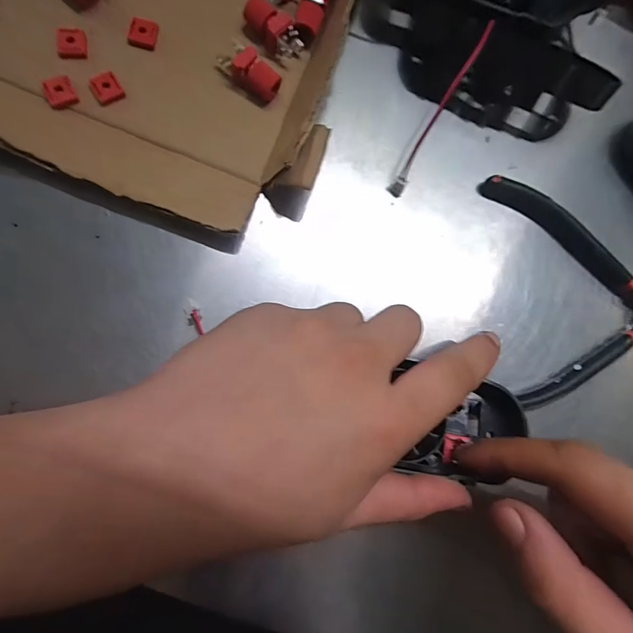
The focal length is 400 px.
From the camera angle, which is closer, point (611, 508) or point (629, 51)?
point (611, 508)

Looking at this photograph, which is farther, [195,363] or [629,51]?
[629,51]

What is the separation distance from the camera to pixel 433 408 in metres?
0.150

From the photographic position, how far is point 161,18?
208mm

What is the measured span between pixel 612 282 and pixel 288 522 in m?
0.224

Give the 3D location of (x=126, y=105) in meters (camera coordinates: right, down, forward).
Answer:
(-0.096, -0.107, 0.202)

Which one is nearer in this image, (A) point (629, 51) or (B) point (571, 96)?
(B) point (571, 96)

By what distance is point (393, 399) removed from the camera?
0.460 feet

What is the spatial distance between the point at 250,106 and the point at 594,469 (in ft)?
0.734

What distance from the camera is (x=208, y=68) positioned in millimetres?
213

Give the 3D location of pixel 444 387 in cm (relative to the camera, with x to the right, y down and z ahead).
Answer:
(5.0, 2.8, 15.5)

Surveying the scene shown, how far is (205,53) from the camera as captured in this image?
0.697 ft

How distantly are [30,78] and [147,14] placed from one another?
2.64 inches

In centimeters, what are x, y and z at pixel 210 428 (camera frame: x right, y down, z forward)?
(-3.4, 3.6, 12.9)

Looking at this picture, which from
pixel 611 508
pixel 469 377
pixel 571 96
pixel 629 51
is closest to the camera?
pixel 611 508

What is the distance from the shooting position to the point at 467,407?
192 millimetres

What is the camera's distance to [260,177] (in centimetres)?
21.0

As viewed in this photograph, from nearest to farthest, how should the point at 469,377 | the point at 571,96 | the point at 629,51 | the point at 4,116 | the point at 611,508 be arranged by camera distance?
the point at 611,508
the point at 469,377
the point at 4,116
the point at 571,96
the point at 629,51

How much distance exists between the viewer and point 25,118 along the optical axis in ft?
0.617

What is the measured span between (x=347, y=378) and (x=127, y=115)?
0.174 m

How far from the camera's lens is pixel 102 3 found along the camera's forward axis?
204 millimetres

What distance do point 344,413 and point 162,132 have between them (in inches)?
6.69

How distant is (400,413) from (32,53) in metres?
0.239
